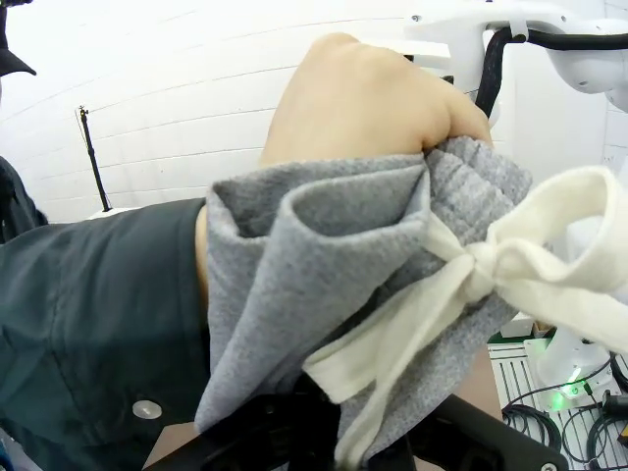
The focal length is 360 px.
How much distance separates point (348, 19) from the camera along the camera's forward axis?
1.360 metres

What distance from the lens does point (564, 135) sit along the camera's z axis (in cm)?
134.1

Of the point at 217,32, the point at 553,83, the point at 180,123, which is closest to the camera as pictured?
the point at 553,83

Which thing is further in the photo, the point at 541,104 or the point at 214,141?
the point at 214,141

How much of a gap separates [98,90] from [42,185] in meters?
0.987

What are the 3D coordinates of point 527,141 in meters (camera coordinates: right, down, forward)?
(1.004, -0.461, 1.403)

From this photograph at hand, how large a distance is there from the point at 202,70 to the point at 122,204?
1.024 metres

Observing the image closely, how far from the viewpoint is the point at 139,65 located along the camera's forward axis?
1.579 metres

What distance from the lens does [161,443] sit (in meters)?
0.504

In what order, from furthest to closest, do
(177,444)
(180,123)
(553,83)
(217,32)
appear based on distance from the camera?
(180,123) → (217,32) → (553,83) → (177,444)

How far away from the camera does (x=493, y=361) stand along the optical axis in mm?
744

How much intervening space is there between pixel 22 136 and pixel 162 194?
1.375 meters

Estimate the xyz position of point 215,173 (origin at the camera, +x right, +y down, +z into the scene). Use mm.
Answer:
(-516, -356, 1813)

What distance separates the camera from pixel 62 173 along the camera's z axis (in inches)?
78.63

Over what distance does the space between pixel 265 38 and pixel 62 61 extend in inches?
53.27

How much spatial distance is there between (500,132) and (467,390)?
129.8cm

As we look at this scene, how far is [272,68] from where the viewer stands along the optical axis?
1.514 meters

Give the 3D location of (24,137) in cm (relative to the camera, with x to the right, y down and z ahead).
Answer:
(-213.5, -75.8, 191.6)

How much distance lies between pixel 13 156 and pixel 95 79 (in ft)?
3.871

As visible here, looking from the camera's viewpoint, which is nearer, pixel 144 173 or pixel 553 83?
pixel 553 83

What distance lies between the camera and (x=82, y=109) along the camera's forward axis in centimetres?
140.0

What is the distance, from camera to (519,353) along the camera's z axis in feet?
2.451

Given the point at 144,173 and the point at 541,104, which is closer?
the point at 541,104
